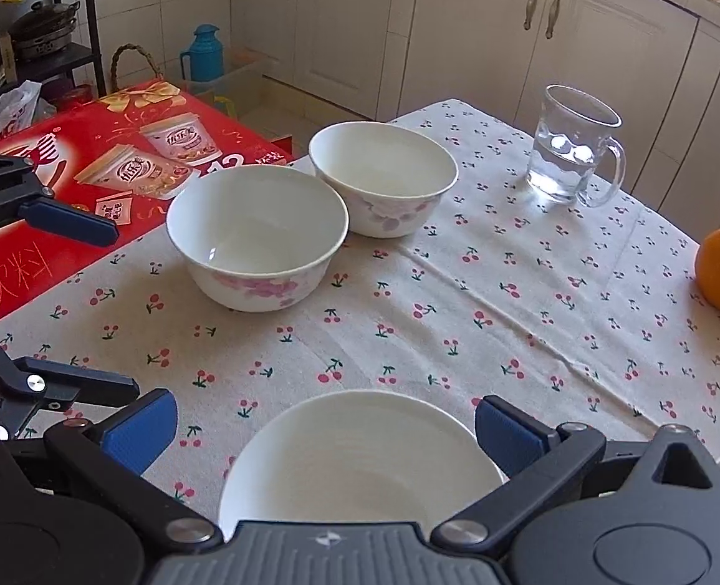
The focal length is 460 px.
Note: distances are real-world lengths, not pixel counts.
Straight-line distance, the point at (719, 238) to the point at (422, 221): 291 millimetres.
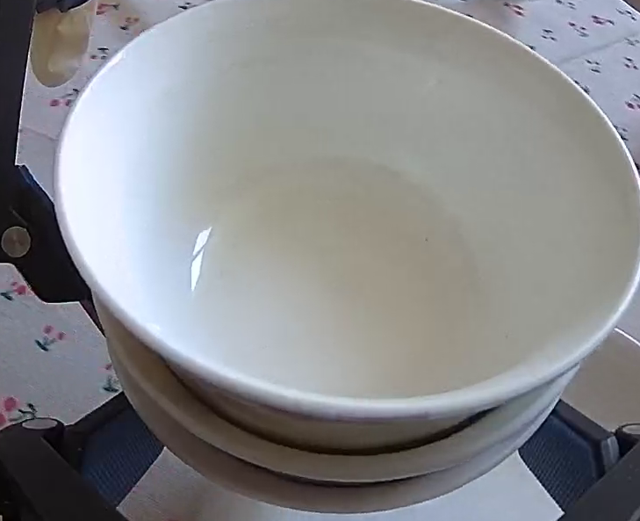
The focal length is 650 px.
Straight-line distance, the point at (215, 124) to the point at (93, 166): 36 millimetres.
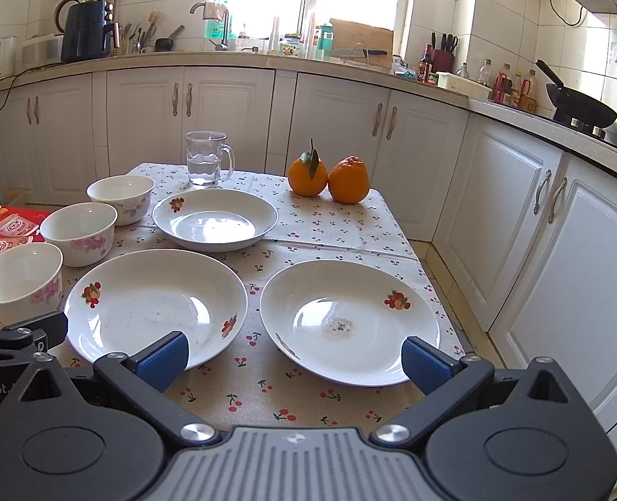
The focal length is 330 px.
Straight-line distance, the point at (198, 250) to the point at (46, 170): 1547 millimetres.
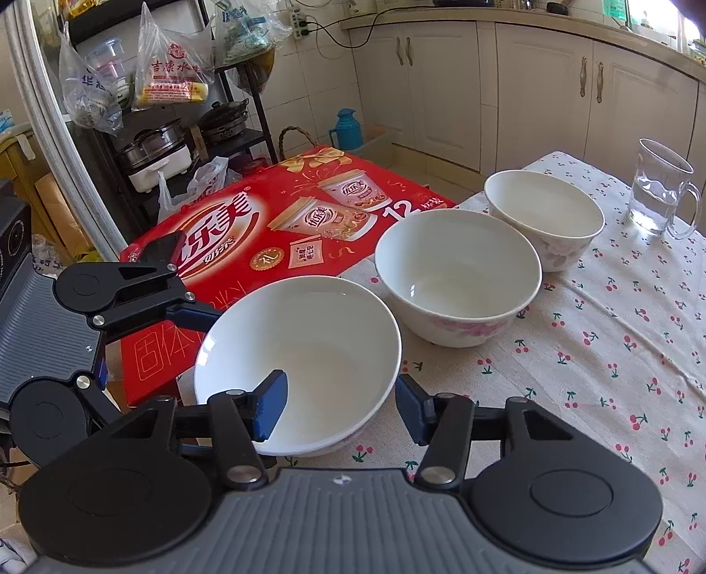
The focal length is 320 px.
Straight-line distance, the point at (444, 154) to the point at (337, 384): 1495 millimetres.
